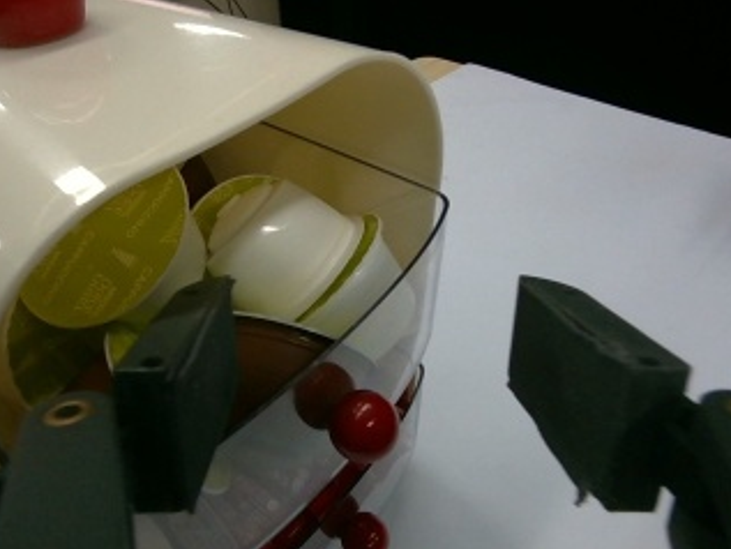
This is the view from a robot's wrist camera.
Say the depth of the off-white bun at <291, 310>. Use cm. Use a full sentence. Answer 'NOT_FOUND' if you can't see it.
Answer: NOT_FOUND
Compare the depth of the spot at pixel <130, 284> and the spot at pixel <268, 47>; which is closer to the camera? Use a full sentence.
Answer: The nearer to the camera, of the spot at pixel <130, 284> and the spot at pixel <268, 47>, is the spot at pixel <268, 47>.
Measure how far the spot at pixel <720, 324> and the spot at pixel <109, 63> are from each other. Use cm. Use a full sentence.
Answer: The distance of the spot at pixel <720, 324> from the spot at pixel <109, 63> is about 35.8 centimeters.
What is the distance between the camera and the small red ball handle at <363, 423>, in cm? Use a full sentence. Answer 'NOT_FOUND' if you can't see it.
Answer: The small red ball handle at <363, 423> lies at roughly 11.6 centimeters from the camera.
